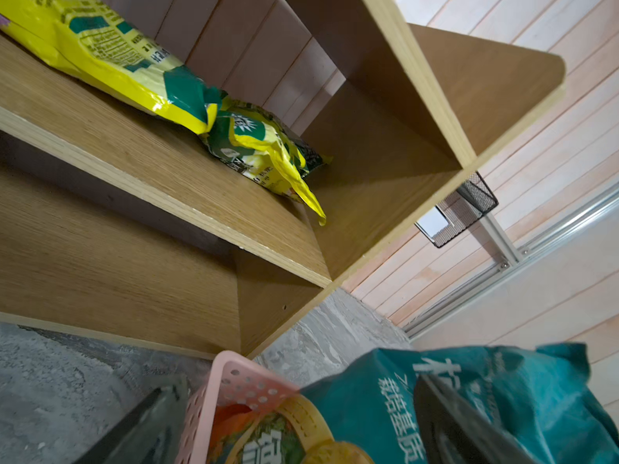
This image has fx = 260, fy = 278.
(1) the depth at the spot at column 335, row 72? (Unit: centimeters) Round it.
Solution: It's about 49 cm away.
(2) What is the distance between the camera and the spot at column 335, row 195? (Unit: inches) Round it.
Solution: Depth: 12 in.
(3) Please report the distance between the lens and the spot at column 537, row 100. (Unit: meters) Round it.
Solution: Approximately 0.19 m.
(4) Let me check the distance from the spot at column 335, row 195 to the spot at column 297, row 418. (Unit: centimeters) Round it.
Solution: About 20 cm, straight-line.
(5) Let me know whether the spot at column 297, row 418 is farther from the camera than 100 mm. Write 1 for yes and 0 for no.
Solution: 1
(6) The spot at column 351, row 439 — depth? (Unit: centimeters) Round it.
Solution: The spot at column 351, row 439 sits about 15 cm away.
